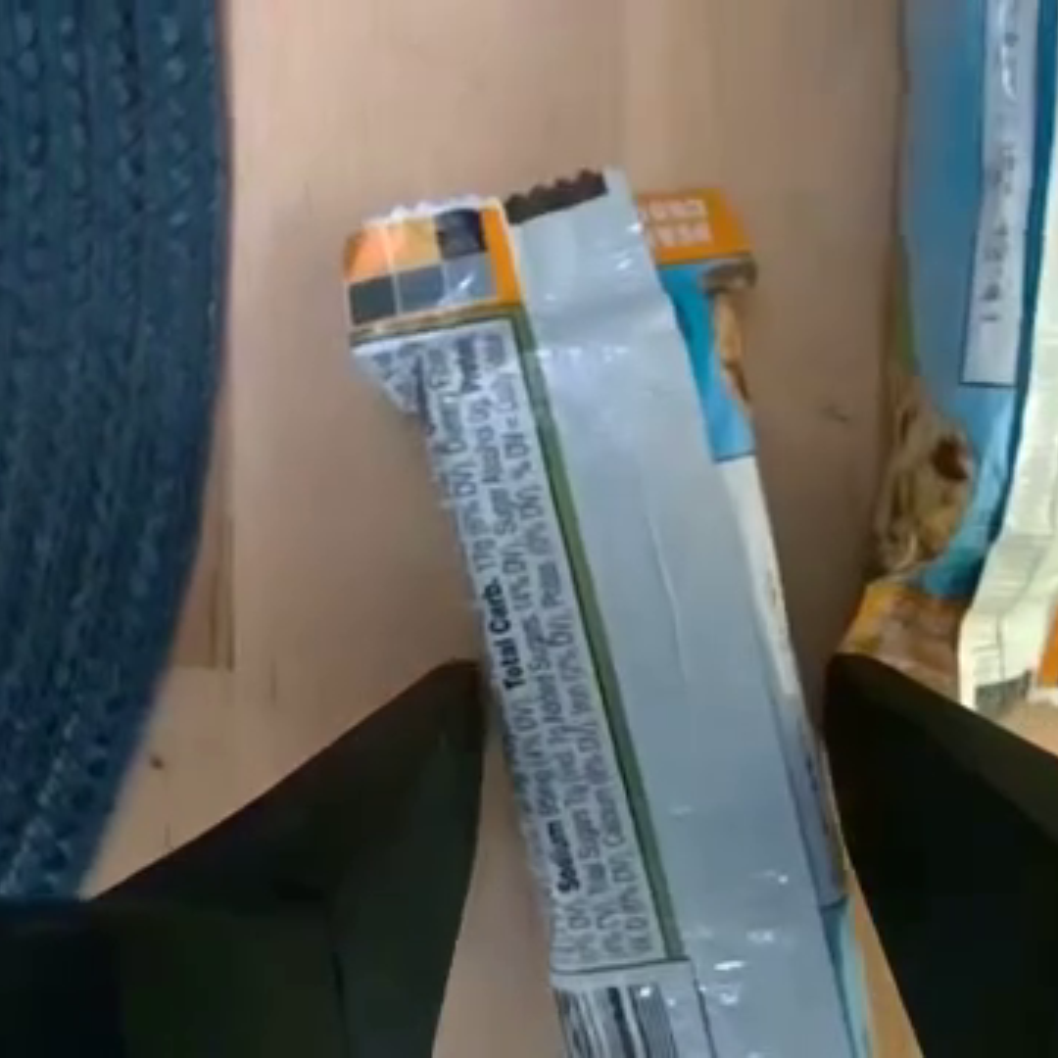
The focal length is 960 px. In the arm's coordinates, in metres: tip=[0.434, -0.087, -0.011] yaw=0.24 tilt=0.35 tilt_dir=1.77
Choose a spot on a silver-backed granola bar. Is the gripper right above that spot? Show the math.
Silver-backed granola bar: pixel (609, 589)
Going straight down, the gripper lands at: (656, 691)
Offset right in the image ≈ -0.006 m
Offset up in the image ≈ 0.013 m
Image right, in the arm's axes = (cos(yaw), sin(yaw)) = (cos(0.24), sin(0.24)) = (0.971, 0.238)
Image up, in the arm's axes = (-sin(yaw), cos(yaw)) = (-0.238, 0.971)
Move = offset right × image right + offset up × image up = -0.006 × (0.971, 0.238) + 0.013 × (-0.238, 0.971) = (-0.009, 0.011) m
New position = tip + move = (0.434, -0.087) + (-0.009, 0.011) = (0.425, -0.076) m
Distance to move = √((-0.009)² + 0.011²) = 0.014 m
Lined up (within 0.02 m)? 0.014 < 0.02, so yes
